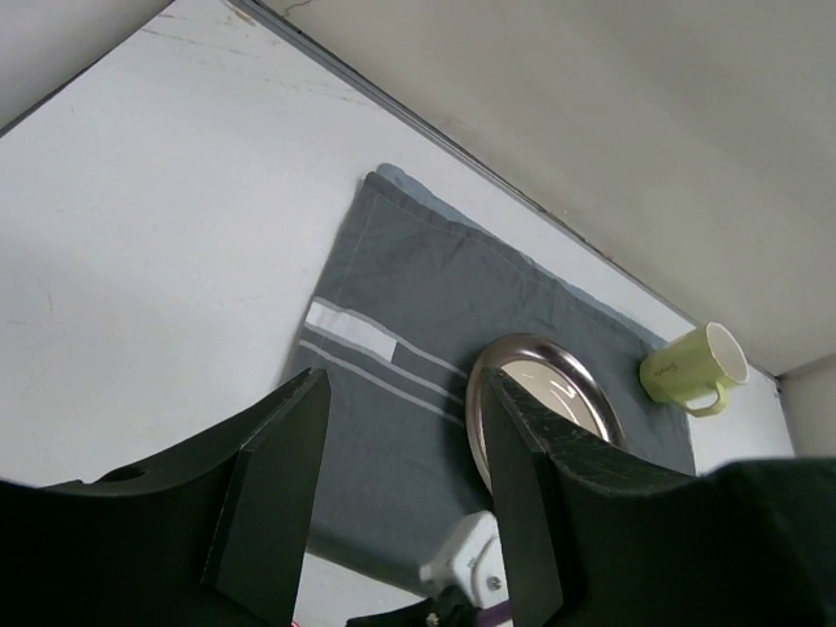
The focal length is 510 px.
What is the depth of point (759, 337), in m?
0.907
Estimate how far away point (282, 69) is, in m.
0.590
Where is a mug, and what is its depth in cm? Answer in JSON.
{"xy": [703, 362], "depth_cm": 61.1}
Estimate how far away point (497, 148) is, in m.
0.717
